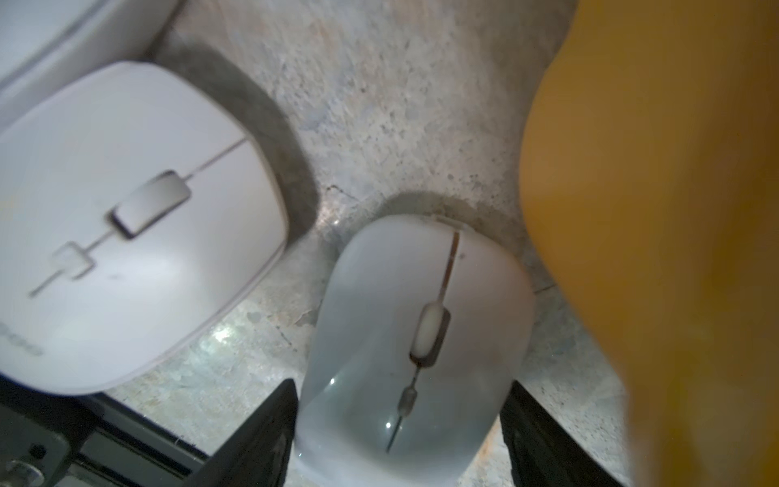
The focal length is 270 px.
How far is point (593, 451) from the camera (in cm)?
11.2
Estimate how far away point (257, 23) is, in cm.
6.7
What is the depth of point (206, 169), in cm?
6.8
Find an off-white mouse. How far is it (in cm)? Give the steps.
Position in the image: (144, 215)
Edges: (143, 63), (143, 371)
Size in pixels = 371 - 63 = 308 px
True size ≈ 7.2 cm
Depth = focal length * true size / size in pixels = 270 * 7.2 / 308 = 6.3 cm
